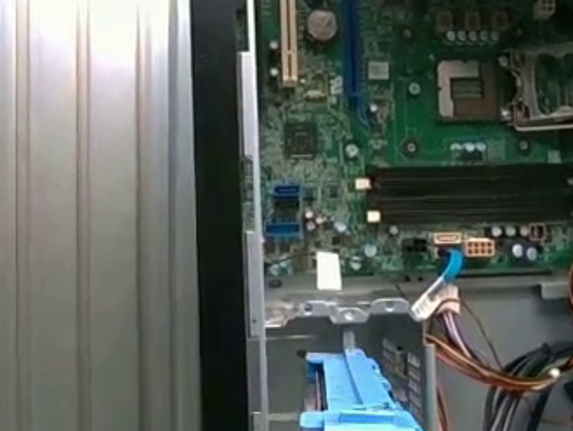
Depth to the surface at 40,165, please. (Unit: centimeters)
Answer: 46.3cm
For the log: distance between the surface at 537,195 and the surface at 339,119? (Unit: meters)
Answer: 0.139m
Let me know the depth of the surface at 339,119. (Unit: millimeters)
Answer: 452mm
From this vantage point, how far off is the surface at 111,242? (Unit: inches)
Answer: 18.1in
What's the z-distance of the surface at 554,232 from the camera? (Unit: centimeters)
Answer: 45.0cm
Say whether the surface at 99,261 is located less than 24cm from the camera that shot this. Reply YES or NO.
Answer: NO
